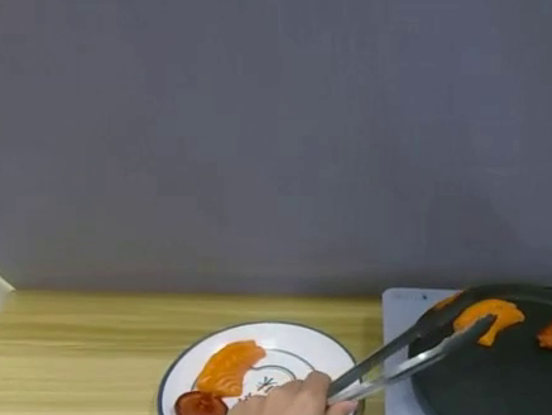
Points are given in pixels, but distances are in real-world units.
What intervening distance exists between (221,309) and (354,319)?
0.16 meters

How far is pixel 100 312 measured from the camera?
28.45 inches

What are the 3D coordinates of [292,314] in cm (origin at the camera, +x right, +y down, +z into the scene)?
(1.9, 13.9, 68.9)

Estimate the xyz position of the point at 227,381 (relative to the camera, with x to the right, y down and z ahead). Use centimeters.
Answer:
(-5.0, 19.6, 59.8)

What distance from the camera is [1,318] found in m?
0.72

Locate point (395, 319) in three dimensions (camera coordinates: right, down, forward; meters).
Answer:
(0.129, 0.136, 0.625)

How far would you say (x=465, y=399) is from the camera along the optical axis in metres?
0.51

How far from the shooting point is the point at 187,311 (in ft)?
2.34

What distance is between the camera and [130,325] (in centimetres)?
69.4

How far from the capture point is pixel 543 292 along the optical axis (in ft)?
2.06

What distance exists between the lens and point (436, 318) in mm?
563

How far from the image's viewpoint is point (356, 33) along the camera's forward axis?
1.664ft

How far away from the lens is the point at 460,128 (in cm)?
54.5
